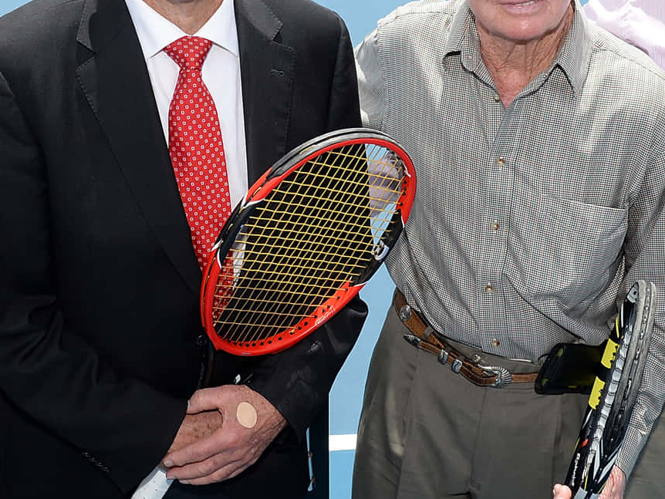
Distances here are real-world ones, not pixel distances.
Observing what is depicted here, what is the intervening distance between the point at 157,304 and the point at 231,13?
652 millimetres

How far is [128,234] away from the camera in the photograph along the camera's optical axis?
2.56 meters

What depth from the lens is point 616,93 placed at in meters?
2.74

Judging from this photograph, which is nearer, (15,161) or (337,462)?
(15,161)

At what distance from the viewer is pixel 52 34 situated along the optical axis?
8.34 ft

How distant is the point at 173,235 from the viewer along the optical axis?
101 inches

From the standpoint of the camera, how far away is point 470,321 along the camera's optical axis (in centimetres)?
289

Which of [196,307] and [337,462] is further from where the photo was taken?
[337,462]

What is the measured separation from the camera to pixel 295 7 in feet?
8.97

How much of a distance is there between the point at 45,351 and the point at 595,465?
1221mm

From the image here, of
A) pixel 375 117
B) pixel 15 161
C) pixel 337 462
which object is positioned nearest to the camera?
pixel 15 161

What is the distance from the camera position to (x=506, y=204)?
2.80 metres

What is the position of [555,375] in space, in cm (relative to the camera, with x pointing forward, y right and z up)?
(290, 52, -29)

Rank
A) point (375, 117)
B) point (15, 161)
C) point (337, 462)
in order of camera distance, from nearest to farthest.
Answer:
1. point (15, 161)
2. point (375, 117)
3. point (337, 462)

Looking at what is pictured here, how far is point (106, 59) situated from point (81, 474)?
933mm

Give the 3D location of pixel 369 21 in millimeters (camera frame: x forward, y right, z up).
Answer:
(7493, 231, 1402)

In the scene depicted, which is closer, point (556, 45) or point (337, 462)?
point (556, 45)

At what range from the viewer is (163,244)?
256 cm

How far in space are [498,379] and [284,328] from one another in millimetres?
527

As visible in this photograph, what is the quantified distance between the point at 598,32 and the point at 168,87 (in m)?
1.01

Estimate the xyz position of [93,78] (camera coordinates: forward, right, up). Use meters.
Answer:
(2.54, -0.50, 0.36)

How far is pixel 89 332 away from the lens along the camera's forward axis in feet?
8.83

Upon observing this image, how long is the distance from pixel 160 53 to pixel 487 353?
3.42 feet
